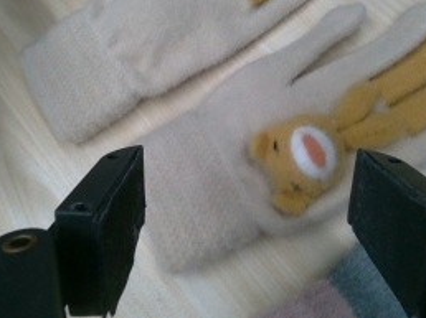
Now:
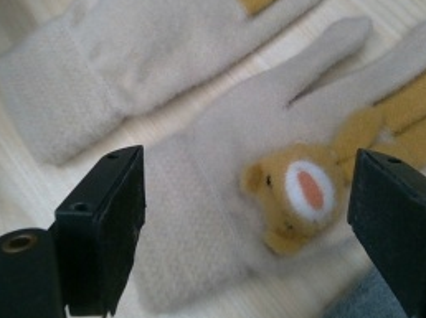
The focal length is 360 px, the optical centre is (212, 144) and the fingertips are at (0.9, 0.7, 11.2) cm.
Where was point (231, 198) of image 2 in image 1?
[241, 165]
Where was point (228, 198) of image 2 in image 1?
[238, 166]
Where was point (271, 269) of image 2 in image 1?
[280, 228]
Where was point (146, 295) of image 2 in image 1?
[163, 255]
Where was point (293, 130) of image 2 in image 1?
[296, 104]
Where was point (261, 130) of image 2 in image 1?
[267, 105]
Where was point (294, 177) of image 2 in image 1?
[298, 139]
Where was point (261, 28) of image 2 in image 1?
[265, 17]
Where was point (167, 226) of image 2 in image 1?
[182, 192]
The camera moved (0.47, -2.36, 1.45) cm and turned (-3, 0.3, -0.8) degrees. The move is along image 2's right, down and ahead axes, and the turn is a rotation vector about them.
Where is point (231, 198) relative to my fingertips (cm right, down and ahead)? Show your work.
Match in image 1: (241, 165)
Lens distortion: small
Without the rotation = (241, 165) rotated by (3, -0.3, 0.8) degrees = (239, 147)
Disparity in y = 147 − 198 = -51 px
Pixels from centre = 147 − 144 = 3 px
Depth = (focal length × move down − pixels from centre × move ahead) / disparity = (360 × (-2.36) − 3 × 1.45) / (-51) = (-849.6 − 4.35) / (-51) = -853.95 / (-51) = 16.7 cm
Right of the camera = (x − centre x) × depth / focal length = (231 − 212) × 16.7 / 360 = 0.9 cm
Down from the camera = (y − centre y) × depth / focal length = (198 − 144) × 16.7 / 360 = 2.5 cm
From the fingertips = (right, down, depth) − fingertips = (0.9, 2.5, 16.7) − (0.9, 0.7, 11.2) = (0.0, 1.8, 5.5) cm
Is that point where the fingertips would close? no
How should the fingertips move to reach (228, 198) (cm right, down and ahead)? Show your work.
Match in image 1: (238, 166)
Lens distortion: small
Without the rotation = (238, 166) rotated by (3, -0.3, 0.8) degrees = (236, 147)
Disparity in y = 147 − 198 = -51 px
Pixels from centre = 147 − 144 = 3 px
Depth = (focal length × move down − pixels from centre × move ahead) / disparity = (360 × (-2.36) − 3 × 1.45) / (-51) = (-849.6 − 4.35) / (-51) = -853.95 / (-51) = 16.7 cm
Right of the camera = (x − centre x) × depth / focal length = (228 − 212) × 16.7 / 360 = 0.7 cm
Down from the camera = (y − centre y) × depth / focal length = (198 − 144) × 16.7 / 360 = 2.5 cm
From the fingertips = (right, down, depth) − fingertips = (0.7, 2.5, 16.7) − (0.9, 0.7, 11.2) = (-0.2, 1.8, 5.5) cm
Is that point where the fingertips would close? no
